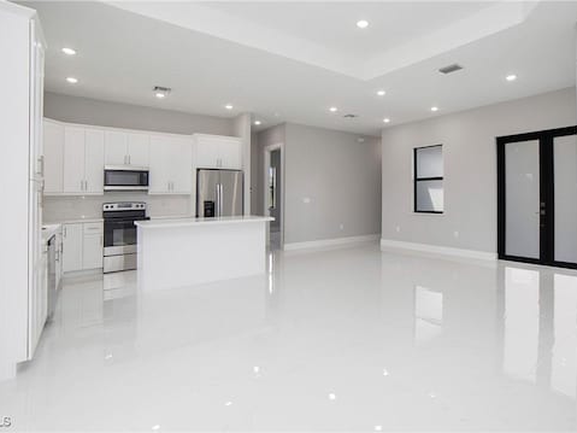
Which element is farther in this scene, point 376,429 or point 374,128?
point 374,128

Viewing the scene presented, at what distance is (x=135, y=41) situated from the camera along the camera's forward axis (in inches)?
166

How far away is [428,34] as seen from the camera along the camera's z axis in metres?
4.28

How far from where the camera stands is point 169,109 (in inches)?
285

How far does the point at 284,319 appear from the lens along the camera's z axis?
3505 mm

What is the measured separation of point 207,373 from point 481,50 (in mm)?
4326

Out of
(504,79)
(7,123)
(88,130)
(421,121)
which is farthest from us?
(421,121)

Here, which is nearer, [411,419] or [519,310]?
[411,419]

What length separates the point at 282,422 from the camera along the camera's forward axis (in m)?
1.87

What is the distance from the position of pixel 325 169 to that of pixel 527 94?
14.6 feet

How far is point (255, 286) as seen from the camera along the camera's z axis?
4825mm

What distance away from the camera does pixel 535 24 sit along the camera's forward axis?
3.41m

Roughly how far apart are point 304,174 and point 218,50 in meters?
4.42

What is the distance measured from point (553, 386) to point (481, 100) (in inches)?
213

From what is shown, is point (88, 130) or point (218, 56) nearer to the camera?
point (218, 56)

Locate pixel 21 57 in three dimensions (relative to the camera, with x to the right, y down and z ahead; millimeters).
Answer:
(-1662, -998, 2485)

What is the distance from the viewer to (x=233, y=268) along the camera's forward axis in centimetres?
530

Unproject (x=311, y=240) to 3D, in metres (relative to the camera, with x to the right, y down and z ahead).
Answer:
(0.57, 0.57, 8.65)

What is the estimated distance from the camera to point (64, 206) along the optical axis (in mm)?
6286

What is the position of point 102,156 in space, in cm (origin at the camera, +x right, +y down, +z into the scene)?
(-295, -97, 623)

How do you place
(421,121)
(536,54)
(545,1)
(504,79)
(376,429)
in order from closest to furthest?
1. (376,429)
2. (545,1)
3. (536,54)
4. (504,79)
5. (421,121)

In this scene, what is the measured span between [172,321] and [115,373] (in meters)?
1.00

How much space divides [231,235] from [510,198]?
494 cm
